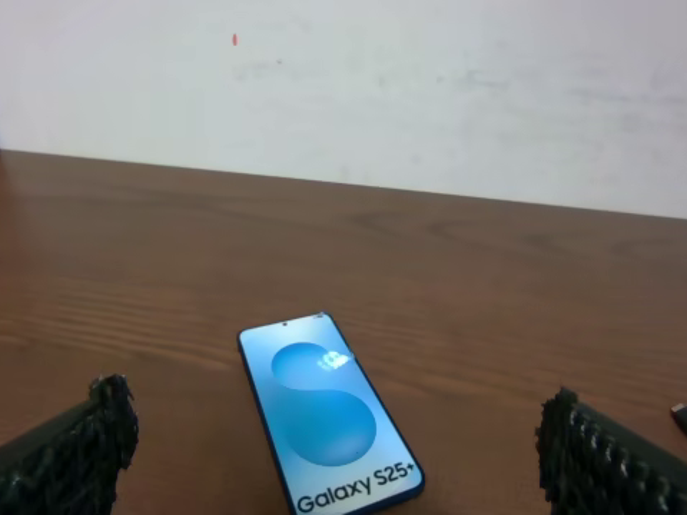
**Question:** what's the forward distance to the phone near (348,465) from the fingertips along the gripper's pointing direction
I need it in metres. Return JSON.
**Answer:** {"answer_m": 0.110}

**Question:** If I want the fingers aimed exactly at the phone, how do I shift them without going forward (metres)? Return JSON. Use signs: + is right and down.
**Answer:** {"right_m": 0.007, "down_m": 0.145}

